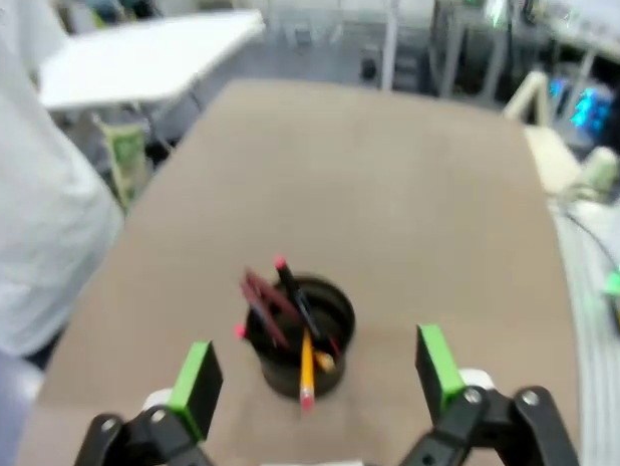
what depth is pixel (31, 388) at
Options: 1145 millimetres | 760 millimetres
1145 millimetres

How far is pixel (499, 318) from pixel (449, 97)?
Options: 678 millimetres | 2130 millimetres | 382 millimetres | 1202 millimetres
2130 millimetres

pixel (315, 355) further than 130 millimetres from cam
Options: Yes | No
Yes

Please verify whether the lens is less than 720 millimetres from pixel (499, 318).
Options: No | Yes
Yes

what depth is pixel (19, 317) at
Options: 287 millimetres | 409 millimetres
409 millimetres

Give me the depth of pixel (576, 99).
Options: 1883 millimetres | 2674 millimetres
1883 millimetres

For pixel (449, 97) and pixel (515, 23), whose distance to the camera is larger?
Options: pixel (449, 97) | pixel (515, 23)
pixel (449, 97)

